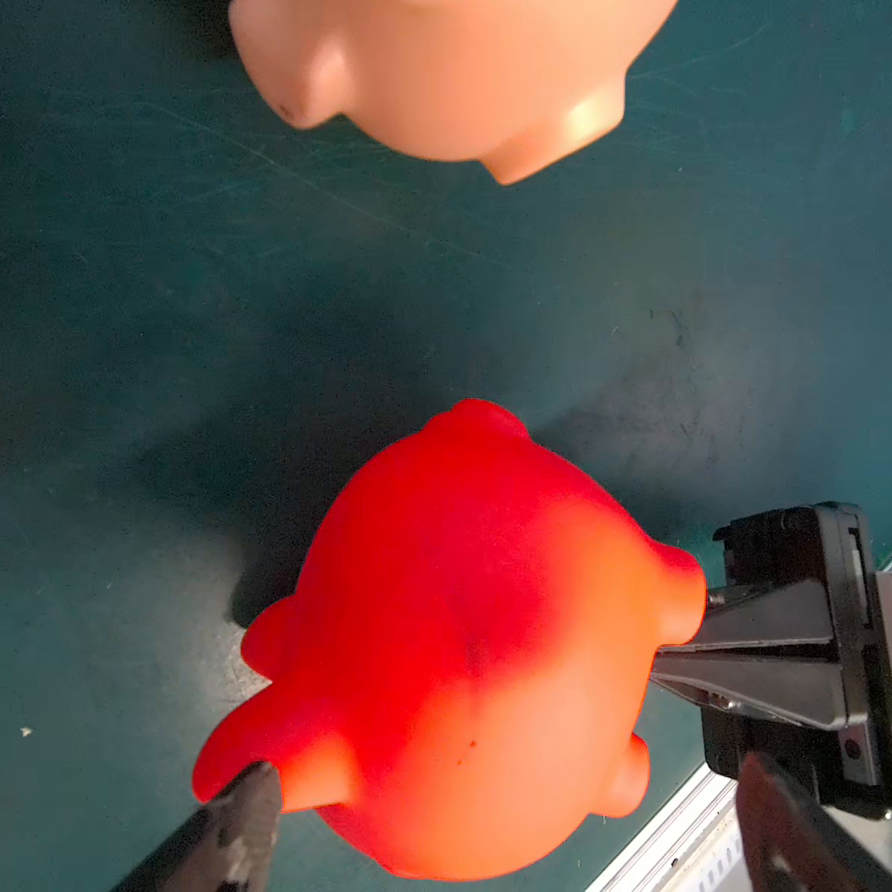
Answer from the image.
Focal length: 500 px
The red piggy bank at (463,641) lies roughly 20 millimetres from the fingertips.
